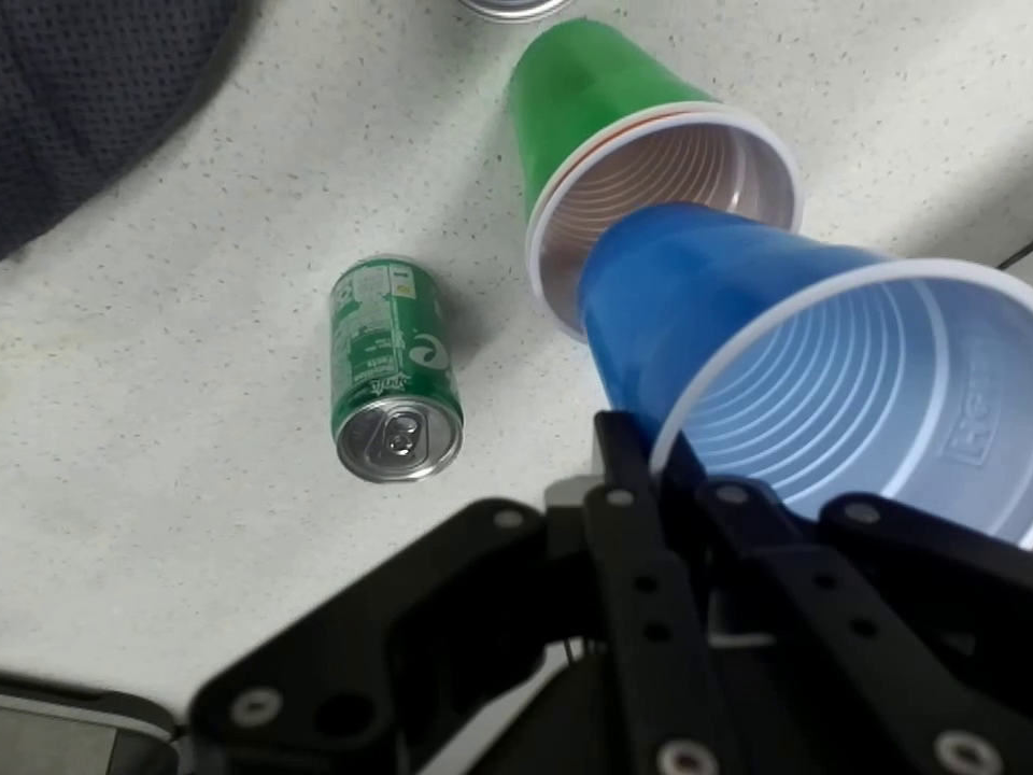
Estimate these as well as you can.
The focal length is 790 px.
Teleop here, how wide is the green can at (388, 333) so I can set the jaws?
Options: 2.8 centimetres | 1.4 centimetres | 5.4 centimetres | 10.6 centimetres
5.4 centimetres
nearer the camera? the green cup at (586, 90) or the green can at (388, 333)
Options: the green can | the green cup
the green cup
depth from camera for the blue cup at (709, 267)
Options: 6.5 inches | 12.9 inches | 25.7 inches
6.5 inches
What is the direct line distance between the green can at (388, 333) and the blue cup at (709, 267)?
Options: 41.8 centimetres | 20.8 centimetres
20.8 centimetres
